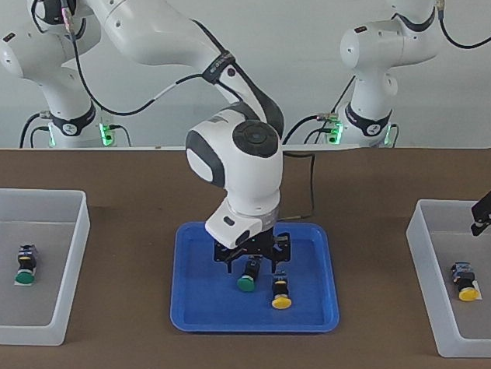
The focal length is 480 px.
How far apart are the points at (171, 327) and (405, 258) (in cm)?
53.0
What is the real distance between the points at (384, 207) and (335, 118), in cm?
40.9
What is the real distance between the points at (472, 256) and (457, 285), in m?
0.106
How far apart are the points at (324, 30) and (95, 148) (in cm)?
90.8
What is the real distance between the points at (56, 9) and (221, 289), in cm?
59.4
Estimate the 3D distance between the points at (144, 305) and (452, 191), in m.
0.793
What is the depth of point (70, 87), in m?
1.187
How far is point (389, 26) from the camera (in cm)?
111.0
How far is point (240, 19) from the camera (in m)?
1.621
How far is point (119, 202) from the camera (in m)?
1.136
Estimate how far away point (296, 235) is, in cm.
107.7
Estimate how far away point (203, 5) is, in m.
1.571
